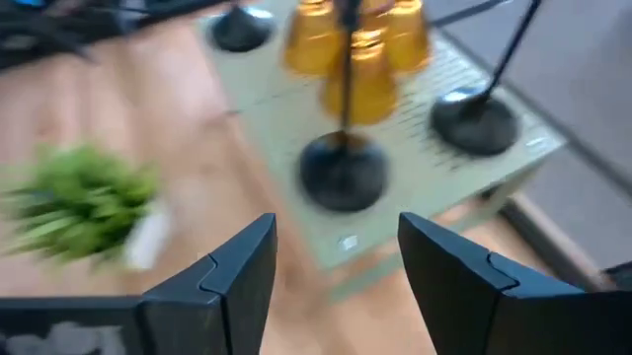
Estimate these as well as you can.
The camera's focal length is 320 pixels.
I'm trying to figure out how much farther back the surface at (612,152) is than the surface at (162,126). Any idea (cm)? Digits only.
92.2
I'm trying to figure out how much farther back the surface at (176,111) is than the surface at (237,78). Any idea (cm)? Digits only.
17.1
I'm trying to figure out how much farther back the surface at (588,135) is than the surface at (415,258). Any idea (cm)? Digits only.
133.6
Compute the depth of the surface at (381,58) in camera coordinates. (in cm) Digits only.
24.4
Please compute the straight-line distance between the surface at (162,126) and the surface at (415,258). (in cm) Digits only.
44.6
